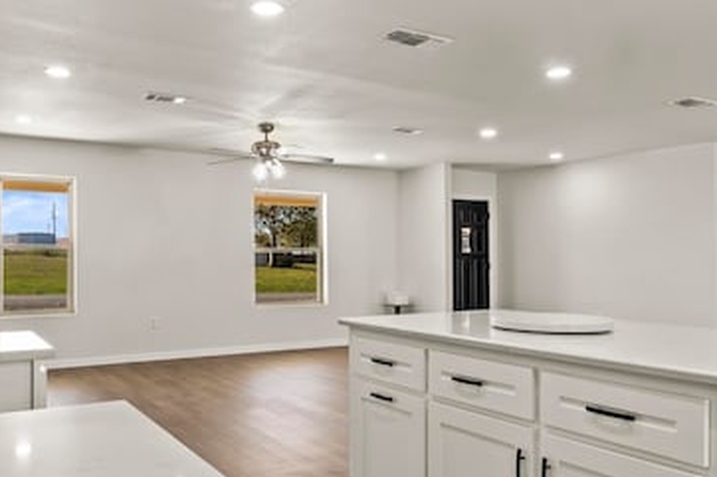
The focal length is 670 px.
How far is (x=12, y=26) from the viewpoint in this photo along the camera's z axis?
356 cm

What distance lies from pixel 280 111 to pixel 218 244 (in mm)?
2760

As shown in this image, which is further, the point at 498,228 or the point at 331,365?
the point at 498,228

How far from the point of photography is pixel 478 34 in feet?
12.7

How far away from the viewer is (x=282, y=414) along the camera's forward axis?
5073mm

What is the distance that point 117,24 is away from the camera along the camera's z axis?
3592 millimetres

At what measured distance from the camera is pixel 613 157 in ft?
29.2

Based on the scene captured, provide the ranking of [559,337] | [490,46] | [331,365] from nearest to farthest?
1. [559,337]
2. [490,46]
3. [331,365]

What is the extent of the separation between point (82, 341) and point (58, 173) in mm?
1863

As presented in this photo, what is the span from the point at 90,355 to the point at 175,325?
1023 mm

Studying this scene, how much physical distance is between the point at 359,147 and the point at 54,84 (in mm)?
3758

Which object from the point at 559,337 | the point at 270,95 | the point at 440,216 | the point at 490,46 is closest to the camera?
the point at 559,337

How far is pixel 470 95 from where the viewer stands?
5.40 metres

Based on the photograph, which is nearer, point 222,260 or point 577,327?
point 577,327

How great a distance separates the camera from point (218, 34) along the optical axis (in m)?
3.78

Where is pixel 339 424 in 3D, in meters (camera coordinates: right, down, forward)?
(-0.14, 1.33, 4.81)

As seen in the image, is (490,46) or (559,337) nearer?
(559,337)

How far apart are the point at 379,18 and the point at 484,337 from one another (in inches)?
79.1

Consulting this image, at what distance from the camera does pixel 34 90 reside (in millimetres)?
4911

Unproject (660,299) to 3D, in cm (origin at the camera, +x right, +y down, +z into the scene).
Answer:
(356, 73, 836)

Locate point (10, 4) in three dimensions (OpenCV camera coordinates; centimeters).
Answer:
(-175, -117, 325)

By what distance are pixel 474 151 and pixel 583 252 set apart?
2.22 m

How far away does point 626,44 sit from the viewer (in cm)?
413
